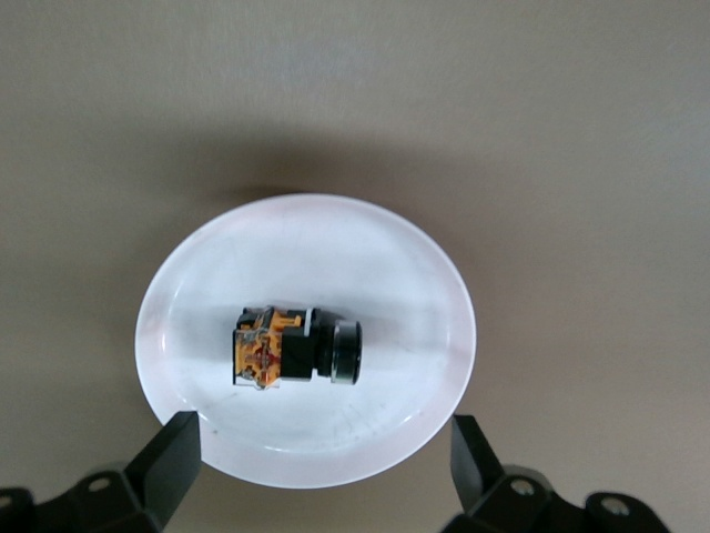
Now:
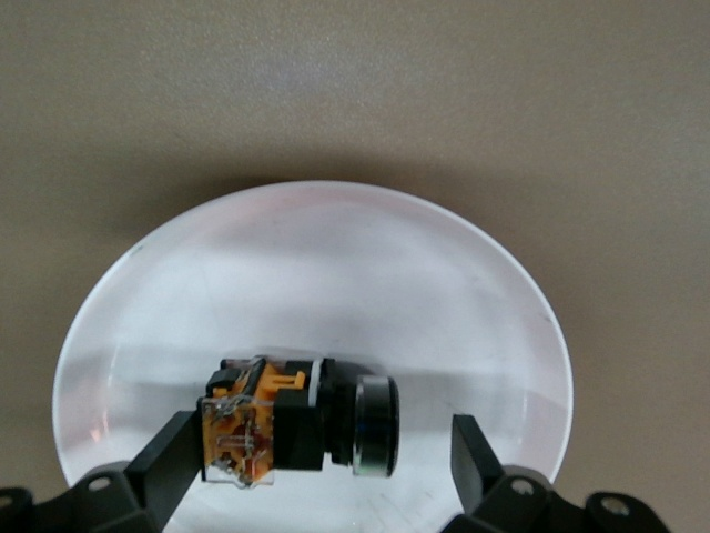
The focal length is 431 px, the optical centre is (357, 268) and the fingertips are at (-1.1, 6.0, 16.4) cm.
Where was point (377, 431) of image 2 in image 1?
[347, 355]
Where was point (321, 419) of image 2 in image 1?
[312, 345]
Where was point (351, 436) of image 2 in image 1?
[330, 358]
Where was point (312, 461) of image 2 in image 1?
[305, 372]
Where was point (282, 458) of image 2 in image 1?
[285, 369]
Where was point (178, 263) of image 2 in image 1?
[217, 243]
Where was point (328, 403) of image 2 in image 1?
[317, 335]
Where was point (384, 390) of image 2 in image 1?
[352, 329]
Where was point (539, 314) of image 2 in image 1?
[456, 284]
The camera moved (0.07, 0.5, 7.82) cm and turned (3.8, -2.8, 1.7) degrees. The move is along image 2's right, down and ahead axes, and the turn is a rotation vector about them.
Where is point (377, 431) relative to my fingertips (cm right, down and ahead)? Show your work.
Match in image 1: (347, 355)
Lens distortion: small
Without the rotation = (347, 355) rotated by (-3.8, 2.8, -1.7) degrees = (371, 385)
Shift in y = 385 − 431 = -46 px
Pixels from centre = 385 − 268 = 117 px
Depth = (focal length × move down − pixels from centre × move ahead) ÷ shift = (431 × 0.5 − 117 × 7.82) ÷ (-46) = (215.5 − 914.94) ÷ (-46) = -699.44 ÷ (-46) = 15.2 cm
Right of the camera = (x − centre x) × depth ÷ focal length = (377 − 357) × 15.2 ÷ 431 = 0.7 cm
Down from the camera = (y − centre y) × depth ÷ focal length = (431 − 268) × 15.2 ÷ 431 = 5.7 cm
From the fingertips = (right, down, depth) − fingertips = (0.7, 5.7, 15.2) − (-1.1, 6.0, 16.4) = (1.8, -0.3, -1.2) cm
Is that point where the fingertips would close? yes
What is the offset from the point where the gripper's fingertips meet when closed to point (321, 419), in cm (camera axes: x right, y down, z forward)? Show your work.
Match in image 1: (312, 345)
Lens distortion: small
Without the rotation = (312, 345) rotated by (-3.8, 2.8, -1.7) degrees = (335, 376)
Shift in y = 376 − 419 = -43 px
Pixels from centre = 376 − 268 = 108 px
Depth = (focal length × move down − pixels from centre × move ahead) ÷ shift = (431 × 0.5 − 108 × 7.82) ÷ (-43) = (215.5 − 844.56) ÷ (-43) = -629.06 ÷ (-43) = 14.6 cm
Right of the camera = (x − centre x) × depth ÷ focal length = (321 − 357) × 14.6 ÷ 431 = -1.2 cm
Down from the camera = (y − centre y) × depth ÷ focal length = (419 − 268) × 14.6 ÷ 431 = 5.1 cm
From the fingertips = (right, down, depth) − fingertips = (-1.2, 5.1, 14.6) − (-1.1, 6.0, 16.4) = (-0.1, -0.9, -1.8) cm
Is that point where the fingertips would close? maybe
